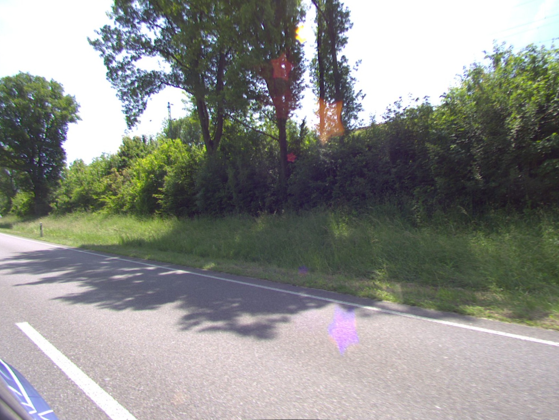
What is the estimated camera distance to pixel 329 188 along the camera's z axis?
50.2 feet

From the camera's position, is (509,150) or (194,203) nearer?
(509,150)

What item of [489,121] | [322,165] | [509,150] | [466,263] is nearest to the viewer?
[466,263]

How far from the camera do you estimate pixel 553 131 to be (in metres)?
10.1

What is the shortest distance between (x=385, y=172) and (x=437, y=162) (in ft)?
6.39

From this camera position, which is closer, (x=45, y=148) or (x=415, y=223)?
(x=415, y=223)

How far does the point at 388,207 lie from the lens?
12243 mm

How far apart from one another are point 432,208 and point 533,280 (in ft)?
18.5

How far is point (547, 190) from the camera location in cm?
993

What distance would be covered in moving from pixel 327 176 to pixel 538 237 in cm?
935

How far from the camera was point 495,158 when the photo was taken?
33.8ft

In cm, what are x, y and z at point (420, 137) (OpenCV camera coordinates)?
(572, -286, 1388)

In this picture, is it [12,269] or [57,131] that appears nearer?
[12,269]

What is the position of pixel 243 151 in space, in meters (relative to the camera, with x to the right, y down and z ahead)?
(-2.43, -3.90, 23.99)

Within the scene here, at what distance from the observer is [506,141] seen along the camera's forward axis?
31.8ft

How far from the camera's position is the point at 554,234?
7581 millimetres

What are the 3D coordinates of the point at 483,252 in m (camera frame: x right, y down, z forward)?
(4.47, 0.91, 7.47)

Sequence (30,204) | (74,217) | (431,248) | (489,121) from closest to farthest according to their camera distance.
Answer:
(431,248) < (489,121) < (74,217) < (30,204)

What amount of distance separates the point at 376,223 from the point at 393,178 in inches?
97.5

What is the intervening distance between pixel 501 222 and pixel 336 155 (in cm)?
728

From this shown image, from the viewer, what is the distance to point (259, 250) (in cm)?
1249

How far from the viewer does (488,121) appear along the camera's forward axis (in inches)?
405

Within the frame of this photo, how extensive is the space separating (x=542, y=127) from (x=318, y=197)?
8.58 metres
